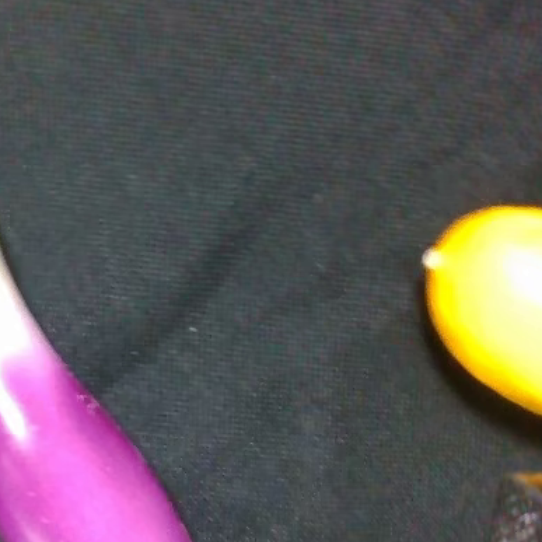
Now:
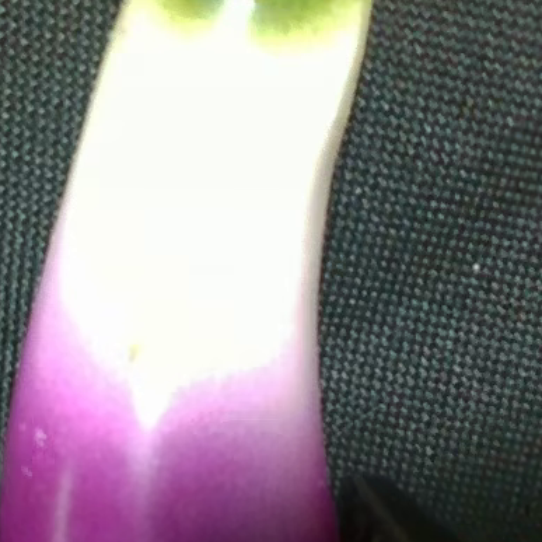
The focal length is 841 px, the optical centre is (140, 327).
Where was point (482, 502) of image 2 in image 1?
on the gripper
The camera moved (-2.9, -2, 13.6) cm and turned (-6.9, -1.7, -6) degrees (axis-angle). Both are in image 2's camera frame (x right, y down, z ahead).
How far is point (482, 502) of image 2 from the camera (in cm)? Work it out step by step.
Same point in image 1: it moves with the camera, so can't triangulate
Estimated depth ~ 10.8 cm
